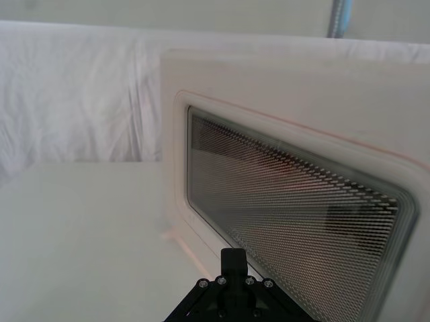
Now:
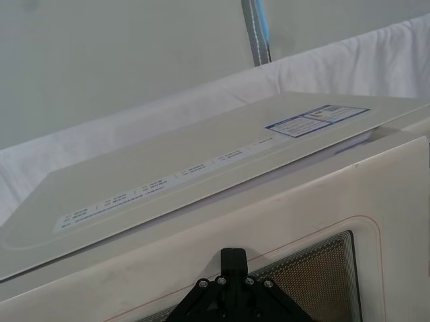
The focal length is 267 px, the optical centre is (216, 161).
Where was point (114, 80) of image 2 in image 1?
[213, 16]
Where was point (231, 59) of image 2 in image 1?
[308, 34]
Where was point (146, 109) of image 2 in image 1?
[243, 36]
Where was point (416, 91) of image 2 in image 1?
out of view
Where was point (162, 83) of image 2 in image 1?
[248, 33]
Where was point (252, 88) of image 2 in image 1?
[324, 52]
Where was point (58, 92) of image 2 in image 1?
[169, 9]
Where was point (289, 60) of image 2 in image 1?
[359, 42]
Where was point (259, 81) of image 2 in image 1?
[331, 49]
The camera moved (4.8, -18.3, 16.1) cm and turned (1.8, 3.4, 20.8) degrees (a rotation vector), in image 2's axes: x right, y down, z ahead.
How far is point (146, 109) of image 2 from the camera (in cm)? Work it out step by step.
In image 1: (243, 36)
Lens distortion: small
With the camera's turn undone = (243, 36) rotated by (-1.8, -3.4, -20.8) degrees = (183, 47)
Parallax in y = 47 - 109 = -62 px
Pixels from centre = 47 - 161 = -114 px
Depth = (focal length * move down - pixels from centre * move ahead) / parallax = (267 * (-18.3) - (-114) * 16.1) / (-62) = (-4886.1 - (-1835.4)) / (-62) = -3050.7 / (-62) = 49.2 cm
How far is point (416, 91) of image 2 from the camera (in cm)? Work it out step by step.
In image 1: out of view, so can't triangulate
Depth by eye: about 66.0 cm
